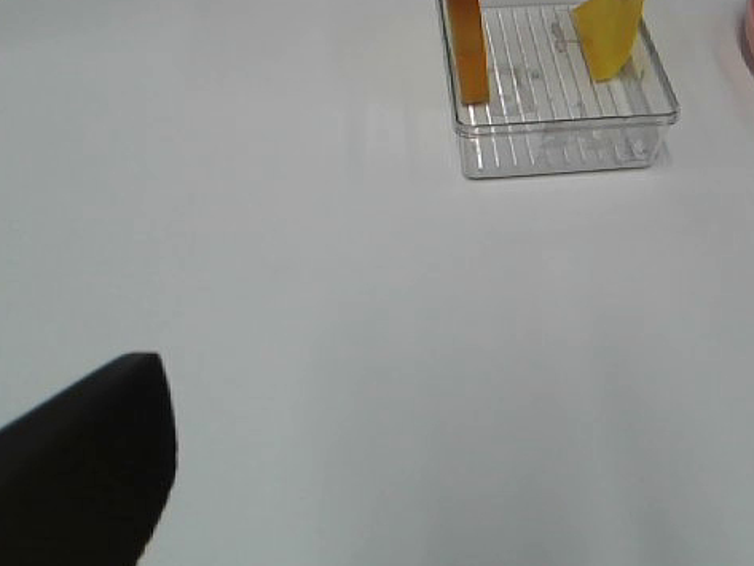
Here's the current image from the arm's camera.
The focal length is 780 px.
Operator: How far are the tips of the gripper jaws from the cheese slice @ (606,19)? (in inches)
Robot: 17.5
